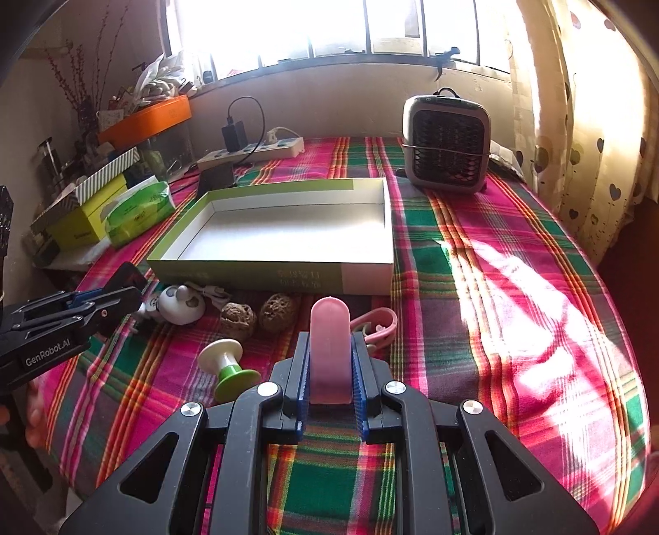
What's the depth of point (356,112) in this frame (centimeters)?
It's 53.1 cm away.
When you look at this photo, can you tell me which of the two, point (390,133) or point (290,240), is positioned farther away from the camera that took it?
Point (390,133), it's more distant.
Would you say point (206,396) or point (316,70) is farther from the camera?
Looks like point (316,70).
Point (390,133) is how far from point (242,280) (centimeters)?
Roughly 55.3 cm in a straight line.
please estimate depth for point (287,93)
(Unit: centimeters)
Its depth is about 51.7 cm.
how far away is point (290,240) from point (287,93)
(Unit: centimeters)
Roughly 49.7 cm in a straight line.
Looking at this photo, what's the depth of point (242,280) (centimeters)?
Roughly 21.0 cm from the viewpoint.
